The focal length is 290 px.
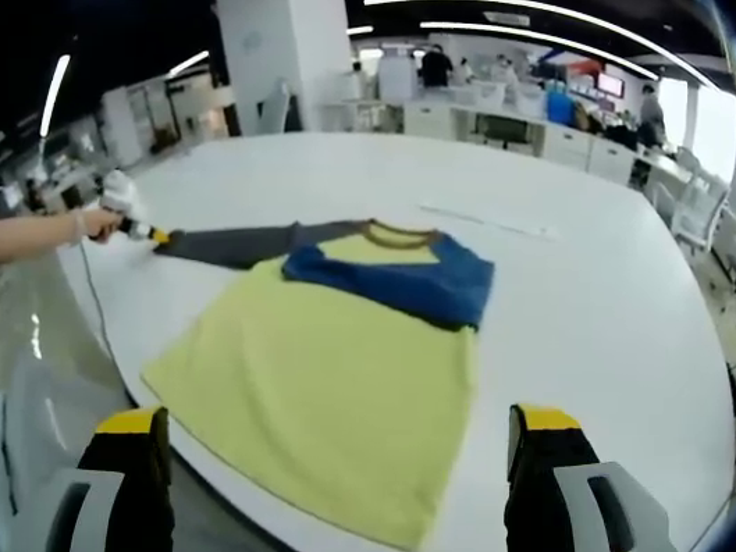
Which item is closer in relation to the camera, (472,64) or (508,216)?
(508,216)

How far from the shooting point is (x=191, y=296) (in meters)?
0.407

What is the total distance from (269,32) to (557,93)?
2.653 meters

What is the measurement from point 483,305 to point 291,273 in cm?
27.3

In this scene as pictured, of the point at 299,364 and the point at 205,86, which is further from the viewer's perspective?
the point at 205,86

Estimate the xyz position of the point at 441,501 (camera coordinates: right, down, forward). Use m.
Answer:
(0.068, 0.187, 0.189)

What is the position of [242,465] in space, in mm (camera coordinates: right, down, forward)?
(-112, 178, 216)

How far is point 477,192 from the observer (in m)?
0.646

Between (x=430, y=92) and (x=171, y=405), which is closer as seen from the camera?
(x=171, y=405)

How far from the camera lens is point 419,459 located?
8.77 inches

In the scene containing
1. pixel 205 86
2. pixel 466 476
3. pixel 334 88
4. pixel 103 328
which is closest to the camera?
pixel 466 476

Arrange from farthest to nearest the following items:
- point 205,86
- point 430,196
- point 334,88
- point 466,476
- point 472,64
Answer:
point 472,64
point 205,86
point 334,88
point 430,196
point 466,476

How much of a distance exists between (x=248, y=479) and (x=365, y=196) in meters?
0.578

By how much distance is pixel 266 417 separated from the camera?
258mm

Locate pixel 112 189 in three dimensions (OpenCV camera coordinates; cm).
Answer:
(-48.0, -17.2, 38.7)

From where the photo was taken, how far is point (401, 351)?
1.051ft

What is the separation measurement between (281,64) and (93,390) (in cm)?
305.2

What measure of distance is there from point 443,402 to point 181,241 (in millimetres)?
594

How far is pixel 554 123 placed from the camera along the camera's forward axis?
69.00 inches

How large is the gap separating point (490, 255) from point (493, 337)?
0.569ft

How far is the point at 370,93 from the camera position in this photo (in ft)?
7.780

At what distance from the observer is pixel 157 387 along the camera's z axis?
275mm

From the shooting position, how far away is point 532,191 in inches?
25.91
